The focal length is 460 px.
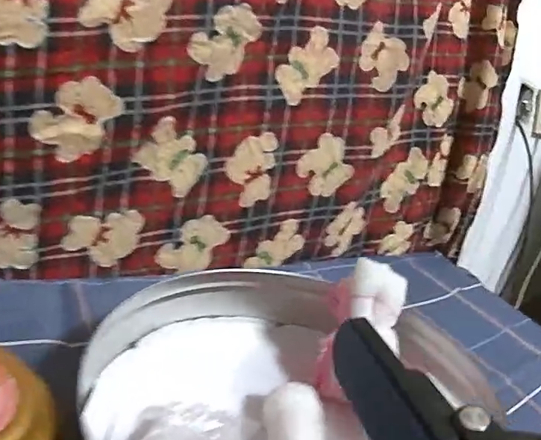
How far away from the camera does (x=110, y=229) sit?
0.413 m

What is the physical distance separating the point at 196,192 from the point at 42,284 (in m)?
0.174

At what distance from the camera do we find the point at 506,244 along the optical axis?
0.872 meters

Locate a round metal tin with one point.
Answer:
[109, 356]

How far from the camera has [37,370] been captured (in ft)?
0.906

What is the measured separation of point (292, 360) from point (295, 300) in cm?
5.1

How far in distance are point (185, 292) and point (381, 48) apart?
0.355 meters

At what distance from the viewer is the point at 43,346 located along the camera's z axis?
302mm

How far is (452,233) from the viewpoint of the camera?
679 millimetres

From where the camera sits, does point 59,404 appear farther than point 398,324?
No

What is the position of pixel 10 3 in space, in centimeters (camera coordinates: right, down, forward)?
(-18.2, -16.1, 26.6)

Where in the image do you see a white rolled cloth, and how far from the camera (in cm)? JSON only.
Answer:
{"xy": [299, 438], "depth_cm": 24.7}

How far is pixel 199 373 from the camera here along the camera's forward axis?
0.312 meters

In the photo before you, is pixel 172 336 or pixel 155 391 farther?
pixel 172 336

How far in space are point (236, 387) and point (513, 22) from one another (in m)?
0.636

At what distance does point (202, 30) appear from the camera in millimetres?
370

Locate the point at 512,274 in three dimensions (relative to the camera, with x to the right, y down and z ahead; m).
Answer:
(0.553, 0.124, 0.922)

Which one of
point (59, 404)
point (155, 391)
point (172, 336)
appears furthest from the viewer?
point (172, 336)

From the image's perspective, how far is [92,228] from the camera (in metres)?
0.401
